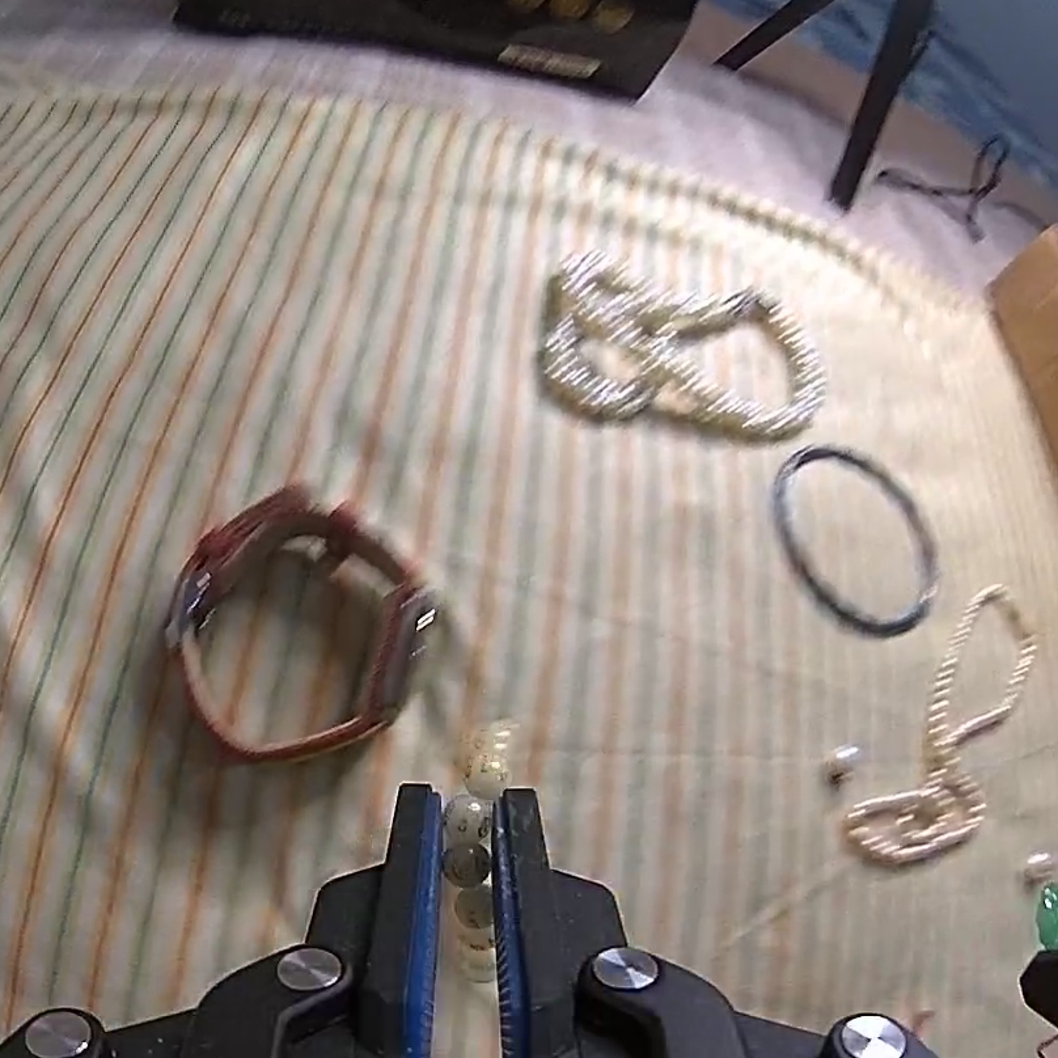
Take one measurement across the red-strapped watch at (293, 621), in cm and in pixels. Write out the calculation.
Physical size ≈ 5.8 cm
Edge pixels: (232, 519), (364, 739)
Size in pixels = √((364 - 232)² + (739 - 519)²) = 257 px
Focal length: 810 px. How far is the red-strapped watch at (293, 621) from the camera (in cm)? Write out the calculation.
Distance = focal length × physical size / size in pixels = 810 × 5.8 / 257 = 18.3 cm
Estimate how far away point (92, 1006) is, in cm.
14.8
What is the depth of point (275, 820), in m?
0.175
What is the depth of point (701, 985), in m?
0.075
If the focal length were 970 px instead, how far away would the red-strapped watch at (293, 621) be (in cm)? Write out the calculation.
Distance = focal length × physical size / size in pixels = 970 × 5.8 / 257 = 21.9 cm
